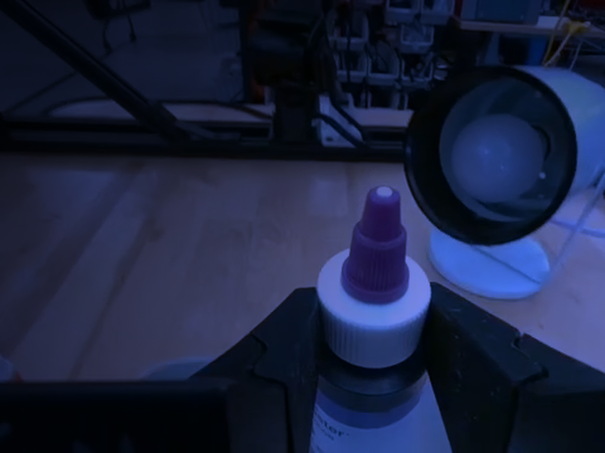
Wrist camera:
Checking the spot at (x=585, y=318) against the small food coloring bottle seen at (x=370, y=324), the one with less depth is the small food coloring bottle seen at (x=370, y=324).
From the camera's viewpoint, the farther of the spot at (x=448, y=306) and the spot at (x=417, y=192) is the spot at (x=417, y=192).
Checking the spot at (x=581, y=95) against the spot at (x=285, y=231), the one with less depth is the spot at (x=581, y=95).
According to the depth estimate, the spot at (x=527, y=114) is 24.5 cm from the camera.
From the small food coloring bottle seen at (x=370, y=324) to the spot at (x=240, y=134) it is 44.2 cm.
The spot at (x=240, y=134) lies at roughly 50.1 cm from the camera.
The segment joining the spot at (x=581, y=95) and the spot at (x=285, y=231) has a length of 25.4 cm.
